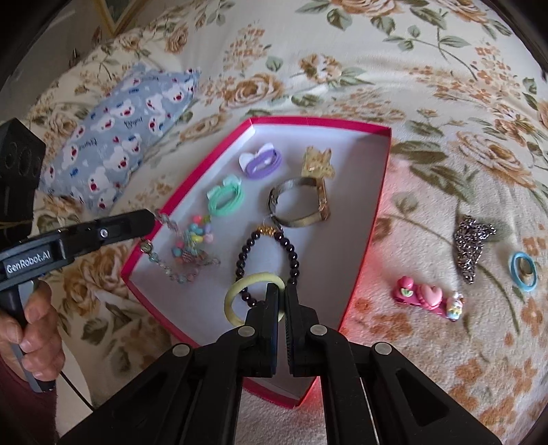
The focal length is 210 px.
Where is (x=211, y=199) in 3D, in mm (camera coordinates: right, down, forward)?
(-74, -38, 222)

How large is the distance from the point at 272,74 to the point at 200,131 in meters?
0.230

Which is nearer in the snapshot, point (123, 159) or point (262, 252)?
point (262, 252)

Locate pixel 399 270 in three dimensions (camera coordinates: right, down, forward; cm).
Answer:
(9.2, 2.7, 14.0)

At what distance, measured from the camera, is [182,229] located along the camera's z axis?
224 millimetres

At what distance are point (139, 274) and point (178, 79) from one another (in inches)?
25.68

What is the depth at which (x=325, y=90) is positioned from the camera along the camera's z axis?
373 mm

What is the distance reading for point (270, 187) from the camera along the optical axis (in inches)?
8.99

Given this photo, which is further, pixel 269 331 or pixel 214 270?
pixel 214 270

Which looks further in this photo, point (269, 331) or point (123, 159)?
point (123, 159)

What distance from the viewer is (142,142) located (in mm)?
470

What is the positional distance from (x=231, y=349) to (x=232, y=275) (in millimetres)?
114

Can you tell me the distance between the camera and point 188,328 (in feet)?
0.518

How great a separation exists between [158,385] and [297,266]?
0.131 metres

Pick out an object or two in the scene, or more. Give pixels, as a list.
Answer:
- bead chain (171,270)
- red box (383,164)
- yellow ring (237,289)

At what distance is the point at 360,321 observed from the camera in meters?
0.128

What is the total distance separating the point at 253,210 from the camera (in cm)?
21.5

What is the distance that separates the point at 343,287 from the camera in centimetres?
14.2
